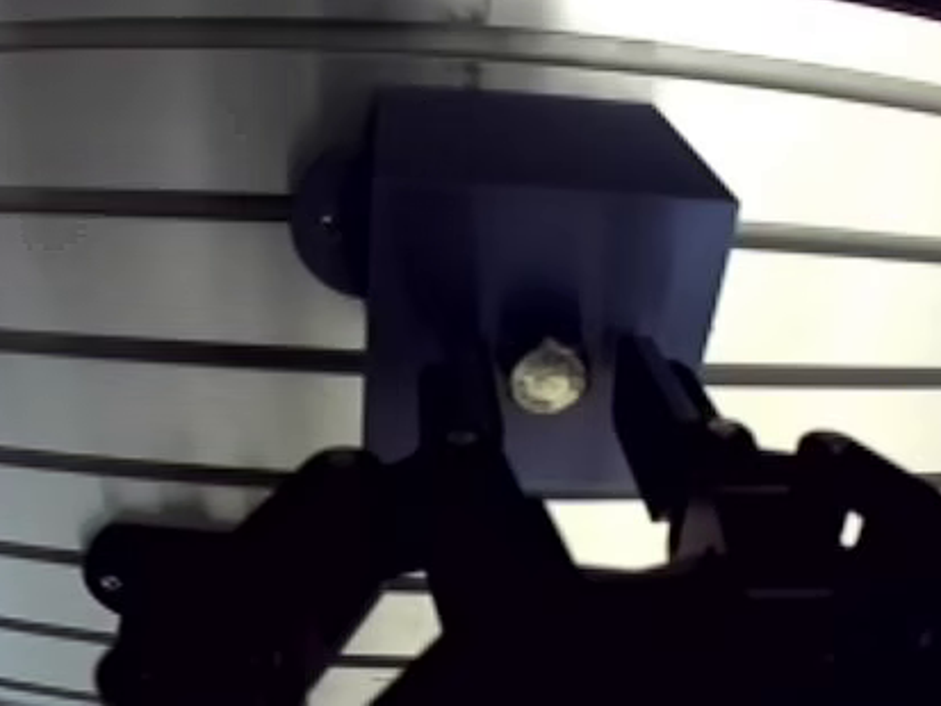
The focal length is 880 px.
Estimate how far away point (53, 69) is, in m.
0.22
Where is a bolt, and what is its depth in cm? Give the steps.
Pixel: (547, 381)
Edges: (521, 407), (574, 354)
Span in the image = √((574 - 521)² + (407 - 354)²) = 75 px
Physical span ≈ 1.6 cm
Depth = focal length · physical span / span in the image = 880 · 1.6 / 75 = 18.8 cm
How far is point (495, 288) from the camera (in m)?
0.18
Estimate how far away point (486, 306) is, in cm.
17.8
